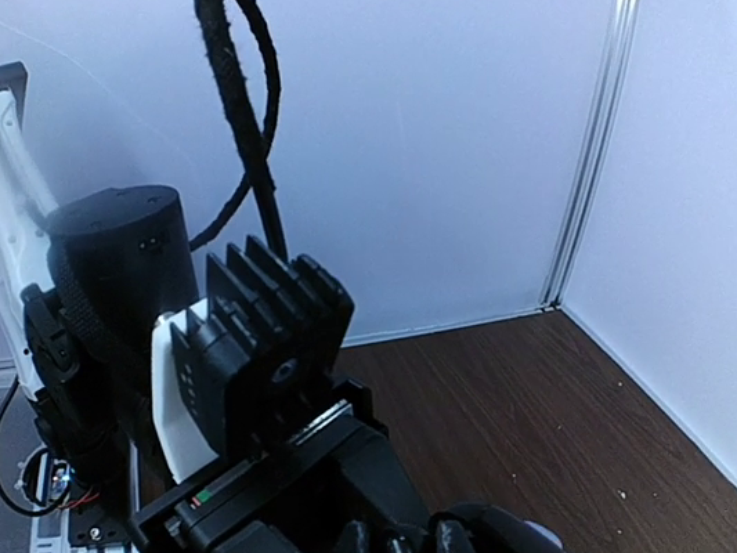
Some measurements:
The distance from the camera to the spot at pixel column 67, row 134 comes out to 45.1 cm.
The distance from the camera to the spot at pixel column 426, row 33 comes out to 54.4 cm.
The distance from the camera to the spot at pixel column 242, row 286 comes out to 8.7 cm.
